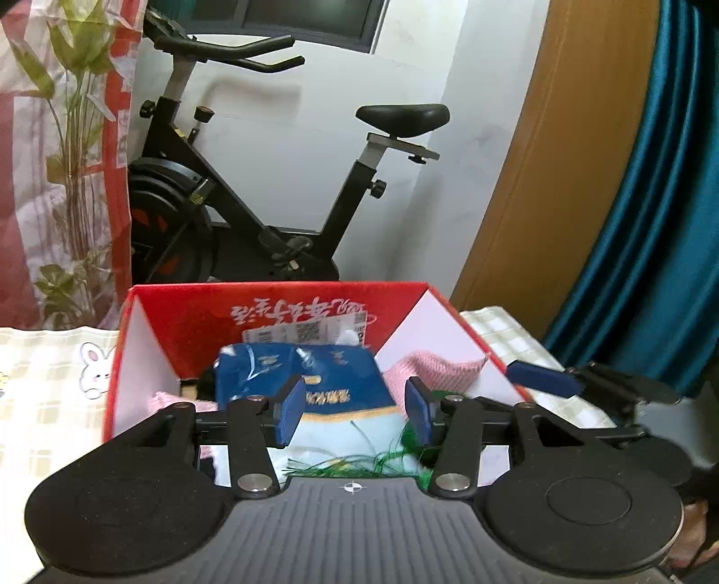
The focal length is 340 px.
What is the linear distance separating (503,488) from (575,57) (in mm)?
765

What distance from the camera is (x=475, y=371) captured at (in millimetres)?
273

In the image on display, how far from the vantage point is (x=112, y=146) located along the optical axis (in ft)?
1.85

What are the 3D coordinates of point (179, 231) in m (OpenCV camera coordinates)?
(-0.504, -0.212, 0.861)

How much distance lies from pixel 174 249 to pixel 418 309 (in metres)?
0.84

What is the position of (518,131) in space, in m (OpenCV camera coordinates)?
(0.342, -0.360, 0.568)

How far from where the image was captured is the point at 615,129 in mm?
494

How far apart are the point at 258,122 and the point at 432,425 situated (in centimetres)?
115.5

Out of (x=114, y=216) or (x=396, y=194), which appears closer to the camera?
(x=114, y=216)

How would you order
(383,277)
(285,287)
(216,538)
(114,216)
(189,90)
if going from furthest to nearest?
1. (383,277)
2. (189,90)
3. (114,216)
4. (285,287)
5. (216,538)

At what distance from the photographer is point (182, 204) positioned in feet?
2.70

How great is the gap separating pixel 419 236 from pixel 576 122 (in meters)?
0.67

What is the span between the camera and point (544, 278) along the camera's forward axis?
28.04 inches

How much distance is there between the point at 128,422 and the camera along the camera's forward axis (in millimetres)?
167

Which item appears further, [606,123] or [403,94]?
[403,94]

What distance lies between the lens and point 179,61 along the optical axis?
0.61 metres

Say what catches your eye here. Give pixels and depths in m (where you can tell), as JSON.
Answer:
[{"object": "red box", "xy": [279, 310], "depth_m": 0.312}, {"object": "blue-and-white cloth", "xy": [310, 382]}]

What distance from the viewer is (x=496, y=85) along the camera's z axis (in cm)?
66.9
